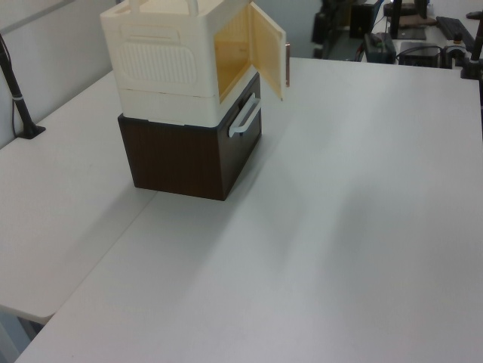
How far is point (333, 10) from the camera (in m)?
0.94
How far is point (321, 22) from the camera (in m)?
0.92
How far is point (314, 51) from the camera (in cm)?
99.3
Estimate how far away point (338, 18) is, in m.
0.99
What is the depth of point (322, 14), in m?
0.92
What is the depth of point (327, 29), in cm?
95.3
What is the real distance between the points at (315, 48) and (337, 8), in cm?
9.0
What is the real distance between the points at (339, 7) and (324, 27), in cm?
7.7
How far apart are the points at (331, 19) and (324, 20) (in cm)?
4.5
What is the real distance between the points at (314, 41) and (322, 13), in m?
0.06
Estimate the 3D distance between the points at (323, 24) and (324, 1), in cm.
4.7
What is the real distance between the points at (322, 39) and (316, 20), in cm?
4.1
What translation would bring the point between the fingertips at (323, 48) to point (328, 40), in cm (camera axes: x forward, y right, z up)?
2.3, 1.6, 2.4
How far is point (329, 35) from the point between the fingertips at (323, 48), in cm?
3.9
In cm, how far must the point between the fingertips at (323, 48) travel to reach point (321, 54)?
4.5
